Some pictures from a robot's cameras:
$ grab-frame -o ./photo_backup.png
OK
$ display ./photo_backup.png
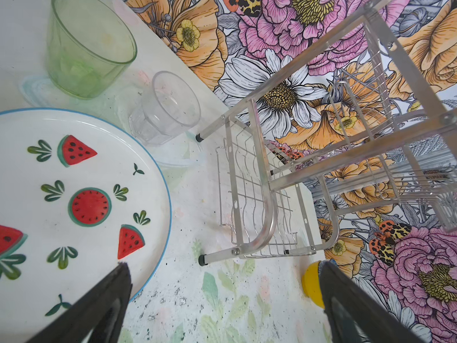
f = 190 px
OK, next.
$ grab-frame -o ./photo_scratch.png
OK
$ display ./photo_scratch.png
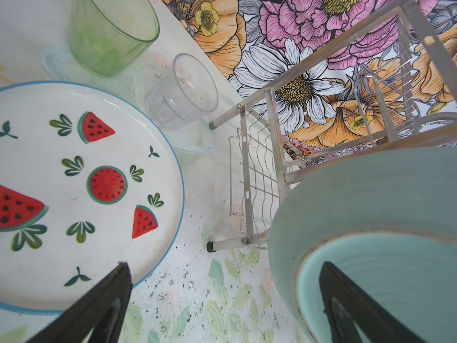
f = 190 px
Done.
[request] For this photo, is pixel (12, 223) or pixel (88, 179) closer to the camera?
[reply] Pixel (12, 223)
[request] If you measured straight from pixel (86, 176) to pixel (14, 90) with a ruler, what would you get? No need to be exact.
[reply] Roughly 0.09 m
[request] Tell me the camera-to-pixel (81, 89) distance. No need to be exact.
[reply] Roughly 0.21 m
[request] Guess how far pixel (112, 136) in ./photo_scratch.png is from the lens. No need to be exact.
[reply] Roughly 0.23 m
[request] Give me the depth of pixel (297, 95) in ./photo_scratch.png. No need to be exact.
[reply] Roughly 0.57 m
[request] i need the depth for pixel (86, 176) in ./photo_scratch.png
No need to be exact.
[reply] Roughly 0.20 m
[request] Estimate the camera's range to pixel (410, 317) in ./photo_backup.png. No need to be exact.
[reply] Roughly 0.62 m
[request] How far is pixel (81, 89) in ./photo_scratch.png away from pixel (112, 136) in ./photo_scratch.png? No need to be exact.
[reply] Roughly 0.06 m
